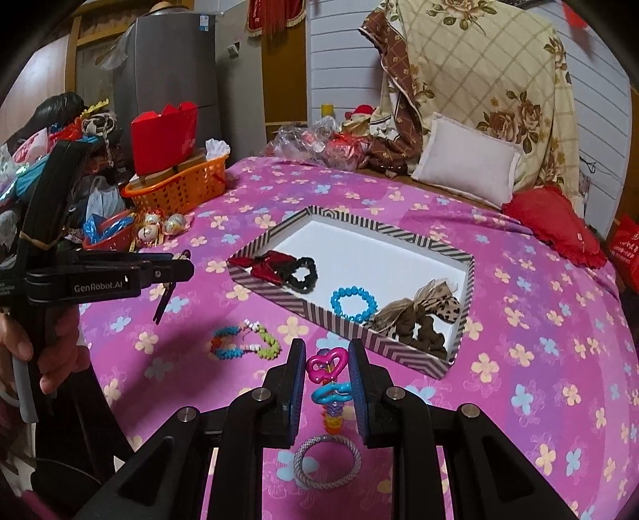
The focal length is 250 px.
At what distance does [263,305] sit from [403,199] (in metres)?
0.464

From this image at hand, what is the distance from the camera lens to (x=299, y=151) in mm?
910

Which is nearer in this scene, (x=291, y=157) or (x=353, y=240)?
(x=353, y=240)

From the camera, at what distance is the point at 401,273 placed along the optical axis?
0.371 m

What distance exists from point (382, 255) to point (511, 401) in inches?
11.83

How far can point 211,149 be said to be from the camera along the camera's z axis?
58.9cm

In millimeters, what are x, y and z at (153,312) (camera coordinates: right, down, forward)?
(-258, 44, 315)

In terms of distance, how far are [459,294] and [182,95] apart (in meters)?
1.542

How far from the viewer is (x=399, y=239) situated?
414 mm

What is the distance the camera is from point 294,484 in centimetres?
16.2

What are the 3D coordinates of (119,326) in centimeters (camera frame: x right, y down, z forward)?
(-32.1, 6.7, 28.9)

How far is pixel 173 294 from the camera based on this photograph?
34.7 cm

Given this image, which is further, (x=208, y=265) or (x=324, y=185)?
(x=324, y=185)

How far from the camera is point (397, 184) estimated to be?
69.9 cm

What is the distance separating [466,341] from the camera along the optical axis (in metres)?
0.273

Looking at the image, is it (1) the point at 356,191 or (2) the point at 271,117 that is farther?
(2) the point at 271,117

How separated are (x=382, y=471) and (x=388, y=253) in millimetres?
330
